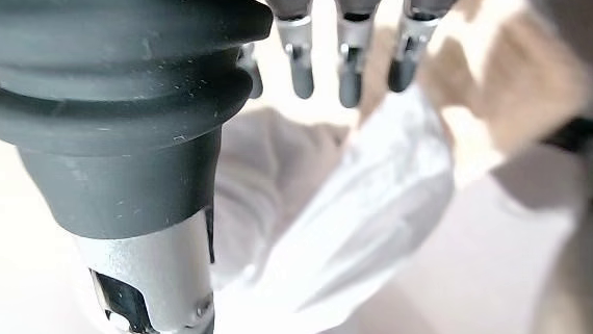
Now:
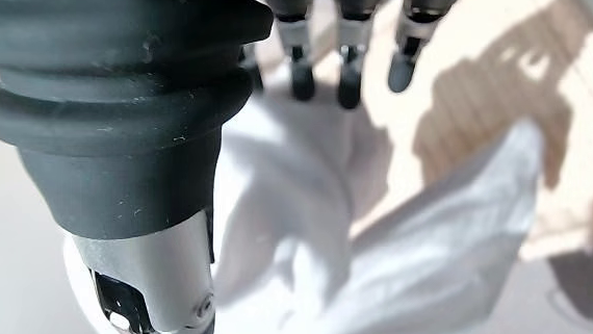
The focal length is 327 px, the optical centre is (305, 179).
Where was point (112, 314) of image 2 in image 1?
on the gripper
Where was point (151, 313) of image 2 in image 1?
on the gripper
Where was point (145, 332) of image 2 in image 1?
on the gripper
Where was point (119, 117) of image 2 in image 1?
on the gripper
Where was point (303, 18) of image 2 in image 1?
on the gripper
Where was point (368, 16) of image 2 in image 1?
on the gripper
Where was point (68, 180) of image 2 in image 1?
on the gripper
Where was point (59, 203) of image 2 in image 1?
on the gripper
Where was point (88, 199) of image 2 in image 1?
on the gripper
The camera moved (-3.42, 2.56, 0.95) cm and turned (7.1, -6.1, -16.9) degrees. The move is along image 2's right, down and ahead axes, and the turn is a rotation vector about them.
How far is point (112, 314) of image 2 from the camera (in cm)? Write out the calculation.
Match in image 1: it moves with the camera, so can't triangulate
Estimated depth ≈ 7.7 cm
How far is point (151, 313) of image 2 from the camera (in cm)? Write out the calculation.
Match in image 1: it moves with the camera, so can't triangulate
Estimated depth ≈ 7.8 cm
